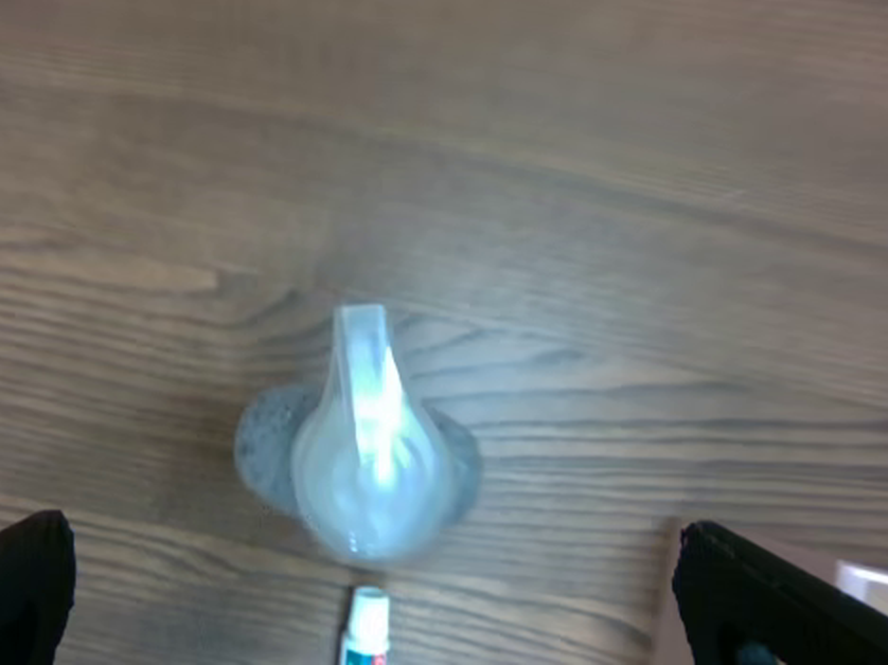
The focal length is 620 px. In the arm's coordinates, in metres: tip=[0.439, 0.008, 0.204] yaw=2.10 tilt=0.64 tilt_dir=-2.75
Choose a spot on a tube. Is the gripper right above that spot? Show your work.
Tube: pixel (368, 629)
Going straight down, the gripper lands at: (350, 495)
Offset right in the picture: about 0.014 m
Offset up in the picture: about -0.067 m
Picture right, in the arm's axes = (cos(yaw), sin(yaw)) = (cos(2.10), sin(2.10)) = (-0.505, 0.863)
Picture up, in the arm's axes = (-sin(yaw), cos(yaw)) = (-0.863, -0.505)
Move = offset right * picture right + offset up * picture up = 0.014 * (-0.505, 0.863) + (-0.067) * (-0.863, -0.505) = (0.051, 0.046) m
Target = tip + move = (0.439, 0.008) + (0.051, 0.046) = (0.490, 0.054) m
Length of the move = sqrt(0.051^2 + 0.046^2) = 0.069 m
Lined up (within 0.02 m)? 0.069 >= 0.02, so no
